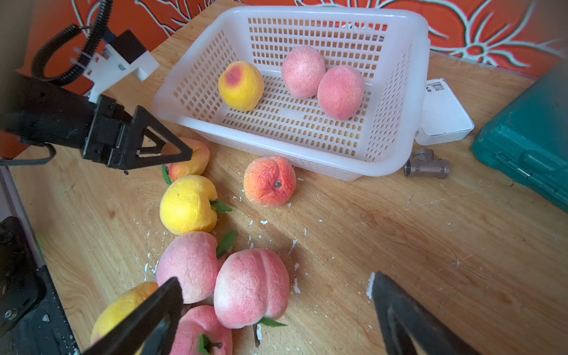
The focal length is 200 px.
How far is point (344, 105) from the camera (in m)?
0.301
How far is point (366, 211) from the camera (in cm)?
27.8
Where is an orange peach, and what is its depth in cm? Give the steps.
Position in the image: (269, 179)
Opposite edges: (243, 181), (296, 181)
Span in pixels = 296 - 243 = 53 px
Physical span ~ 7.1 cm
Distance = focal length * physical span / span in pixels = 200 * 7.1 / 53 = 26.8 cm
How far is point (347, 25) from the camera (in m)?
0.325
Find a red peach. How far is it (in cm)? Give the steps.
Position in the image: (253, 282)
Opposite edges: (213, 296), (288, 277)
Span in pixels = sqrt((288 - 213)**2 + (296 - 277)**2) = 77 px
Physical span ~ 7.7 cm
Distance = focal length * physical span / span in pixels = 200 * 7.7 / 77 = 20.0 cm
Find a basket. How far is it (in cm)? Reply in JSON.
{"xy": [379, 41], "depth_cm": 32.0}
